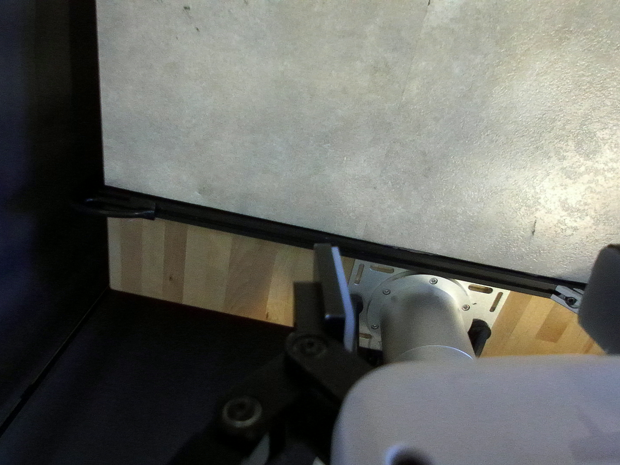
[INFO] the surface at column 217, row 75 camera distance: 45 cm
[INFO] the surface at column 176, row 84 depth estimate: 46 cm
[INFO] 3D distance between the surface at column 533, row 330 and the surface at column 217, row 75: 48 cm
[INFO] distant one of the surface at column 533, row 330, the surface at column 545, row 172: the surface at column 533, row 330
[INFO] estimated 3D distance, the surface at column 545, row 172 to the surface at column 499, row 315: 19 cm
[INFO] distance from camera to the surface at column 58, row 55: 57 cm
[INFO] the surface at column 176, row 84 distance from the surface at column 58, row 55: 23 cm
